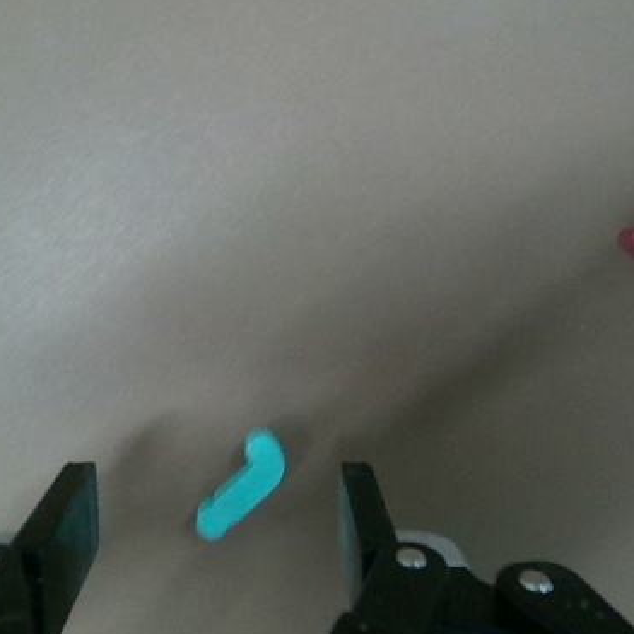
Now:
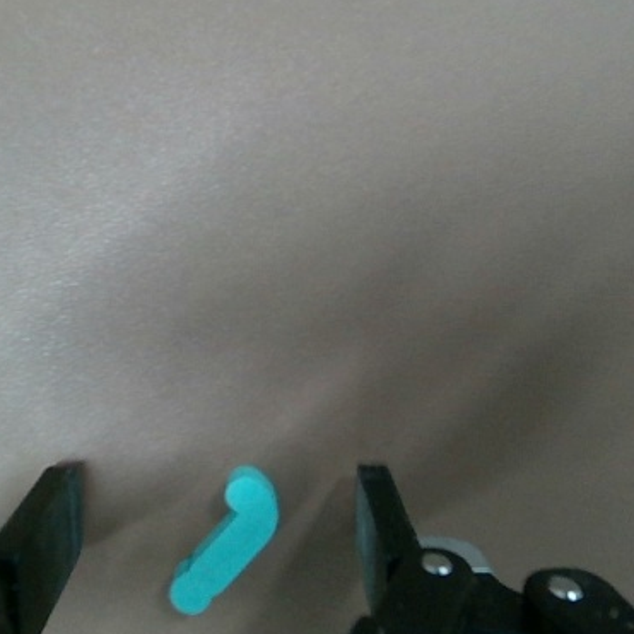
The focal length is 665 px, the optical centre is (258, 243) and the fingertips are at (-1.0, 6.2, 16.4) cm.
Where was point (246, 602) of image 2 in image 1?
[261, 529]
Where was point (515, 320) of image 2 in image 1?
[474, 339]
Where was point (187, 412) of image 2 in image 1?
[205, 386]
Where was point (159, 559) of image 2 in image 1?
[186, 496]
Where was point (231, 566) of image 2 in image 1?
[246, 503]
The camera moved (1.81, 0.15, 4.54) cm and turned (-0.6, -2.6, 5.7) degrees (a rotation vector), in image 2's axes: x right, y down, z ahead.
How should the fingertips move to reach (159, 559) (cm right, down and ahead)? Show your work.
Match in image 1: (186, 496)
Lens distortion: small
Corrected for the turn = (186, 496) rotated by (0.6, 2.6, -5.7) degrees = (241, 492)
Disparity in x = 241 − 159 = 82 px
Pixels from centre = 241 − 258 = -17 px
Depth = (focal length × move right − pixels from centre × move ahead) ÷ disparity = (665 × 1.81 − (-17) × 4.54) ÷ 82 = (1203.65 − (-77.18)) ÷ 82 = 1280.83 ÷ 82 = 15.6 cm
Right of the camera = (x − centre x) × depth ÷ focal length = (159 − 258) × 15.6 ÷ 665 = -2.3 cm
Down from the camera = (y − centre y) × depth ÷ focal length = (559 − 243) × 15.6 ÷ 665 = 7.4 cm
Offset = (right, down, depth) − fingertips = (-2.3, 7.4, 15.6) − (-1.0, 6.2, 16.4) = (-1.3, 1.2, -0.8) cm
If I closed now, would that point be between the fingertips? maybe
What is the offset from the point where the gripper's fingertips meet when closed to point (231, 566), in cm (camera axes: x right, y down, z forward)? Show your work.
Match in image 1: (246, 503)
Lens distortion: small
Corrected for the turn = (246, 503) rotated by (0.6, 2.6, -5.7) degrees = (302, 494)
Disparity in y = 494 − 566 = -72 px
Pixels from centre = 494 − 243 = 251 px
Depth = (focal length × move down − pixels from centre × move ahead) ÷ disparity = (665 × 0.15 − 251 × 4.54) ÷ (-72) = (99.75 − 1139.54) ÷ (-72) = -1039.79 ÷ (-72) = 14.4 cm
Right of the camera = (x − centre x) × depth ÷ focal length = (231 − 258) × 14.4 ÷ 665 = -0.6 cm
Down from the camera = (y − centre y) × depth ÷ focal length = (566 − 243) × 14.4 ÷ 665 = 7.0 cm
Offset = (right, down, depth) − fingertips = (-0.6, 7.0, 14.4) − (-1.0, 6.2, 16.4) = (0.4, 0.8, -2.0) cm
If I closed now, would that point be between the fingertips? yes
